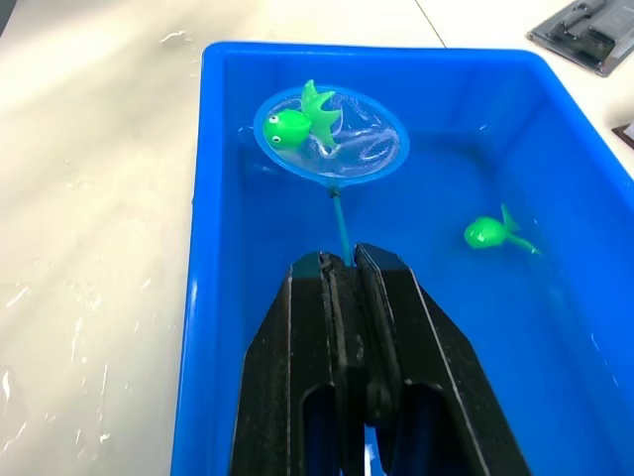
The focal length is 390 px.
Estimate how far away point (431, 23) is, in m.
0.391
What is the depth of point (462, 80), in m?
0.238
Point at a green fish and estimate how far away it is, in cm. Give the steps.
Location: (290, 126)
Endpoints: (272, 114), (340, 114)
Span in the image = 340 - 272 = 68 px
True span ≈ 3.3 cm
Distance = focal length · true span / span in the image = 390 · 3.3 / 68 = 18.9 cm
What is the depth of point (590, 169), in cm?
19.7
